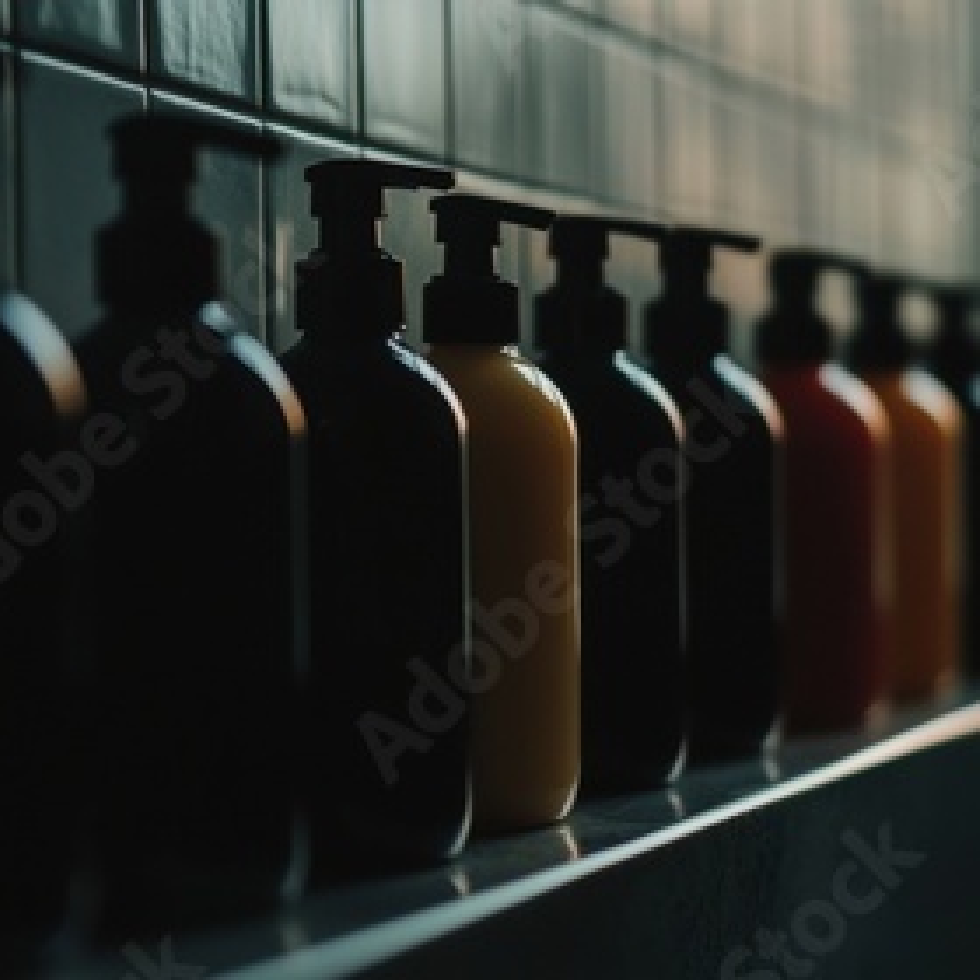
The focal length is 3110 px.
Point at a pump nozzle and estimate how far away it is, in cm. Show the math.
Position in the image: (162, 211)
Edges: (145, 306), (183, 117)
Apparent size = √((183 - 145)² + (306 - 117)²) = 193 px
Actual size ≈ 5.1 cm
Distance from the camera = focal length · actual size / apparent size = 3110 · 5.1 / 193 = 82.2 cm
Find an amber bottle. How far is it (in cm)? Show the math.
Position in the image: (509, 523)
Edges: (481, 201), (537, 824)
Apparent size = √((537 - 481)² + (824 - 201)²) = 626 px
Actual size ≈ 18.9 cm
Distance from the camera = focal length · actual size / apparent size = 3110 · 18.9 / 626 = 93.9 cm
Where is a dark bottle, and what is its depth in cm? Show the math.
Position in the image: (190, 565)
Edges: (169, 117), (197, 922)
Apparent size = √((197 - 169)² + (922 - 117)²) = 805 px
Actual size ≈ 21.2 cm
Distance from the camera = focal length · actual size / apparent size = 3110 · 21.2 / 805 = 81.9 cm
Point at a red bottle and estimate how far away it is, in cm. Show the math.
Position in the image: (827, 509)
Edges: (806, 253), (848, 726)
Apparent size = √((848 - 806)² + (726 - 253)²) = 475 px
Actual size ≈ 17.8 cm
Distance from the camera = focal length · actual size / apparent size = 3110 · 17.8 / 475 = 116.5 cm
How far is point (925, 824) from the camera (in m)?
1.119
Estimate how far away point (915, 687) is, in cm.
127.5
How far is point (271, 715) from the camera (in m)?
0.825
